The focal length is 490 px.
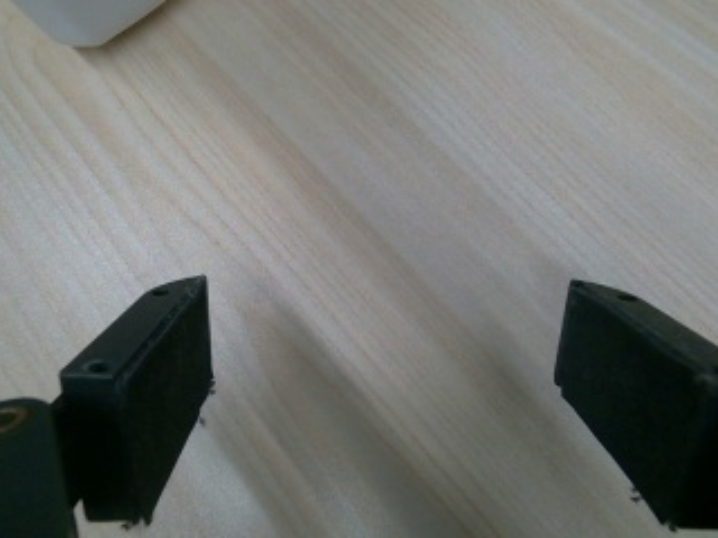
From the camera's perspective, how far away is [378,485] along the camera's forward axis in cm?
11.6

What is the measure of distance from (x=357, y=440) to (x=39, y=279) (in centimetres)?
9.5

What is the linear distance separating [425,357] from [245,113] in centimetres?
8.3

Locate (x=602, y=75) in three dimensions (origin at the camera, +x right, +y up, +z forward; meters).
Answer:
(0.066, 0.053, 0.136)

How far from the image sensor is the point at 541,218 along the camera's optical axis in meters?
0.128

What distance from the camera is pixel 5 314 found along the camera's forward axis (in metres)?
0.126

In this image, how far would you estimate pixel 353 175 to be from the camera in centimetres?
13.1

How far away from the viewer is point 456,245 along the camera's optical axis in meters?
0.127

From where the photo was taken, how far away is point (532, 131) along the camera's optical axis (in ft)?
0.436

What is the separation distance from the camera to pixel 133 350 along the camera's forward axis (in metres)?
0.066

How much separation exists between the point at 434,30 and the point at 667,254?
0.284 ft

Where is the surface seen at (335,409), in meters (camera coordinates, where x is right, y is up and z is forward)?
(-0.006, -0.034, 0.119)

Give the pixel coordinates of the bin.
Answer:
(86, 19)

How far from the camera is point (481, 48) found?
13.8 centimetres

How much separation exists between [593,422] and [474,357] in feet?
0.119
